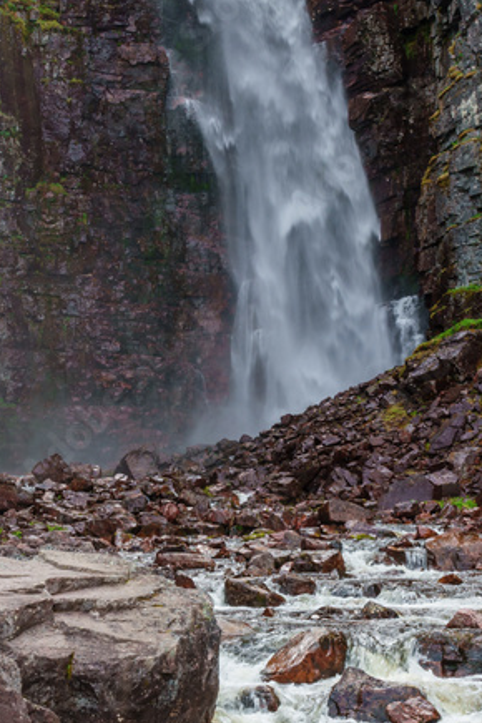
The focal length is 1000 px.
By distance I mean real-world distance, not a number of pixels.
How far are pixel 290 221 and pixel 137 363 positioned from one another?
773cm

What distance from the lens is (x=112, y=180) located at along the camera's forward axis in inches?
1485

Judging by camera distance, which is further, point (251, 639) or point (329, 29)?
point (329, 29)

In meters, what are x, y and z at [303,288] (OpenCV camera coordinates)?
(2.21, -2.55, 35.45)

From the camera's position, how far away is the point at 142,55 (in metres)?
38.2

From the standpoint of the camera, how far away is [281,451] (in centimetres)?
2445

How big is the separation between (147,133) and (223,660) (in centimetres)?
3052

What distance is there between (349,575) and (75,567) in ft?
18.3

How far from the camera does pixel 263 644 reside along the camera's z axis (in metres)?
10.1

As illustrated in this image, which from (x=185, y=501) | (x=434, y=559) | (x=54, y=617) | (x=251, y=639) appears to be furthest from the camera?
(x=185, y=501)

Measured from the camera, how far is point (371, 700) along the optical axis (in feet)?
27.4

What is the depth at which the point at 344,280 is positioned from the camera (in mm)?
34553

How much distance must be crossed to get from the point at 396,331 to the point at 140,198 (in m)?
11.5

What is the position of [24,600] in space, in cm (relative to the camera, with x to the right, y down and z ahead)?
(-173, 192, 799)

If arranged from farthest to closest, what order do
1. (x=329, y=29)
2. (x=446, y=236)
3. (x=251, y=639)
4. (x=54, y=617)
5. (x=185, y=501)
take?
(x=329, y=29) > (x=446, y=236) > (x=185, y=501) > (x=251, y=639) > (x=54, y=617)

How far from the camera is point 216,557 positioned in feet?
50.4

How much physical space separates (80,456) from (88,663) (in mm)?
29233

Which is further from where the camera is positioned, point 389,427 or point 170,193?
point 170,193

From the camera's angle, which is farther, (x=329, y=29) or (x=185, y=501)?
(x=329, y=29)

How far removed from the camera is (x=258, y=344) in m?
36.3

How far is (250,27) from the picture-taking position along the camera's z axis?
37.7 meters

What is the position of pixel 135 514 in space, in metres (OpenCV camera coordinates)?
(-2.04, 2.98, 19.39)

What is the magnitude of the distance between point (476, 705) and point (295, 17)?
32.1 m
